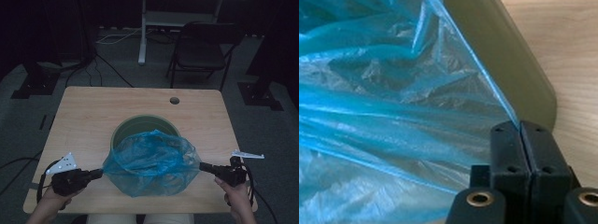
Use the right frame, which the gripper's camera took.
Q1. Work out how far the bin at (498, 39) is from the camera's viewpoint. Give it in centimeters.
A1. Approx. 21.1cm.

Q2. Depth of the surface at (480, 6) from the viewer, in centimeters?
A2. Approx. 19.9cm.

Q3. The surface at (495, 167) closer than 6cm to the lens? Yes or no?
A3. No.

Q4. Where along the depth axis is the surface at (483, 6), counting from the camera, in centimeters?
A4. Approx. 20.1cm.

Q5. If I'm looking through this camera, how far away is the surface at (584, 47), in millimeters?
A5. Approx. 290mm.

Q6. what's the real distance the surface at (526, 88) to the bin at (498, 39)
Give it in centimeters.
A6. Approx. 4.5cm.

